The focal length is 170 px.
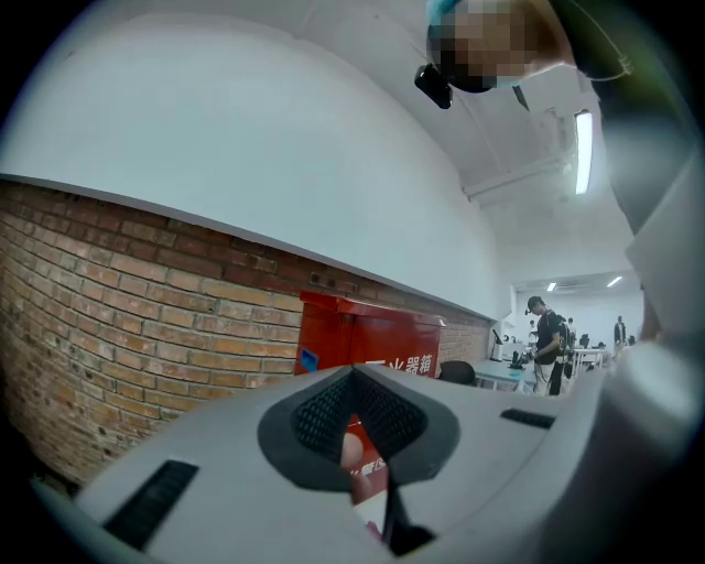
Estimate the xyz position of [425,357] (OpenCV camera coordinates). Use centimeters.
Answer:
(18.6, 18.4, 36.5)

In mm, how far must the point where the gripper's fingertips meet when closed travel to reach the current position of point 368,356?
174

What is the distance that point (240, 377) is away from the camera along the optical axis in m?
0.458

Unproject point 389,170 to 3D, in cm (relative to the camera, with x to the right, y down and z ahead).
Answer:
(21.2, -61.0, 77.8)

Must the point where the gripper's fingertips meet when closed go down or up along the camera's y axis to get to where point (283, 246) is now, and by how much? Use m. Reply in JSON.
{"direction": "up", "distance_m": 0.169}

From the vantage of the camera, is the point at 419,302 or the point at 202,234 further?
the point at 419,302

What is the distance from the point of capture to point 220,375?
42.3cm

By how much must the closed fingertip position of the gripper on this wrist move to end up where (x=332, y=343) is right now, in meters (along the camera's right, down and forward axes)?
(-0.037, 0.043, 0.142)

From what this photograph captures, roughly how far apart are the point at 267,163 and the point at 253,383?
74.3 cm

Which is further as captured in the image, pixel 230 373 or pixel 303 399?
pixel 230 373

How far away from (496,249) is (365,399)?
3.712 metres

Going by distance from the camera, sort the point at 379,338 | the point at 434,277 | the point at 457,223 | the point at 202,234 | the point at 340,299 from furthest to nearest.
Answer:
the point at 457,223 → the point at 434,277 → the point at 202,234 → the point at 379,338 → the point at 340,299

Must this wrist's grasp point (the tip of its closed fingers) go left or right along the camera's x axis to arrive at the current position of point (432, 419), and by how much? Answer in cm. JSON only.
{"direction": "right", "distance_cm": 2.4}

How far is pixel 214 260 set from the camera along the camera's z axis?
45.0 centimetres

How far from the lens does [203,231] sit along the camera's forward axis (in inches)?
16.90

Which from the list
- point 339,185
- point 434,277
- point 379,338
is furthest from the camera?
point 434,277

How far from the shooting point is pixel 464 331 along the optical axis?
156.6 centimetres

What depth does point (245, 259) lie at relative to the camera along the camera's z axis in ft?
1.670

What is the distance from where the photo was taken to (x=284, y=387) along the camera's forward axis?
7.8 cm

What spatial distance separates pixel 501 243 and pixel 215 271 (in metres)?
4.210

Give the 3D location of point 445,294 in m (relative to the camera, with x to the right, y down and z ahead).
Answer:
(0.633, 0.078, 1.004)

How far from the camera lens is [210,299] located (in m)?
0.437

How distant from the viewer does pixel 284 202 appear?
459mm

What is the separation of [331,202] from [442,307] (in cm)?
119.0

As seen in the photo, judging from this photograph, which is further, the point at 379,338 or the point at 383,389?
the point at 379,338

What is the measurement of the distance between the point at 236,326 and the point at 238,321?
0.020m

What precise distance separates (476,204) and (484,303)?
143.3 cm
